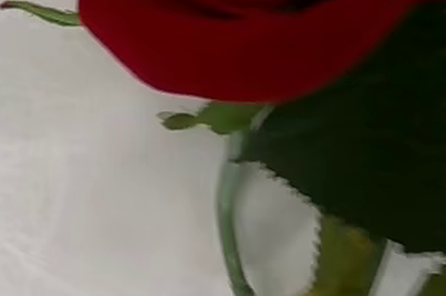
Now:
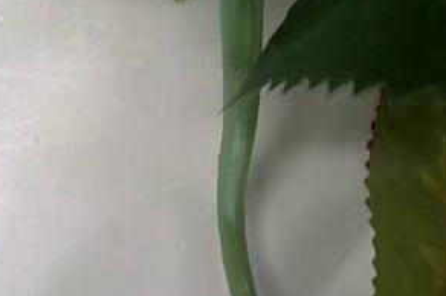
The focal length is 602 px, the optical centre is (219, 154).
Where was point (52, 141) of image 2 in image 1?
[101, 147]
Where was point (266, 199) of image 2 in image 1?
[246, 189]
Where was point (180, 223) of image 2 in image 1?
[187, 203]
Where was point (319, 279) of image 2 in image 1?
[279, 241]
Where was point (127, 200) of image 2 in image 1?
[151, 187]
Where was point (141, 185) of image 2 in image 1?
[161, 178]
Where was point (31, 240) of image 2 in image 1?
[82, 211]
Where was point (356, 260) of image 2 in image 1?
[304, 230]
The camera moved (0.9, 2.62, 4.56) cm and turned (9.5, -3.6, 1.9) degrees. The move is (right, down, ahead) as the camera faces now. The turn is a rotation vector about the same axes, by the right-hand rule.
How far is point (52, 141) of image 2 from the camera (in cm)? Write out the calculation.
Match in image 1: (101, 147)
Lens distortion: small
Without the rotation = (101, 147) rotated by (-9.5, 3.6, -1.9) degrees = (140, 250)
Shift in y = 250 - 141 = 109 px
Pixels from centre = 250 - 154 = 96 px
Depth = (focal length * move down - pixels from centre * move ahead) / shift = (602 * 2.62 - 96 * 4.56) / 109 = (1577.24 - 437.76) / 109 = 1139.48 / 109 = 10.5 cm
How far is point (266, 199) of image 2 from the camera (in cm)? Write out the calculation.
Match in image 1: (246, 189)
Lens distortion: small
Without the rotation = (246, 189) rotated by (-9.5, 3.6, -1.9) degrees = (288, 290)
Shift in y = 290 - 199 = 91 px
Pixels from centre = 290 - 154 = 136 px
Depth = (focal length * move down - pixels from centre * move ahead) / shift = (602 * 2.62 - 136 * 4.56) / 91 = (1577.24 - 620.16) / 91 = 957.08 / 91 = 10.5 cm
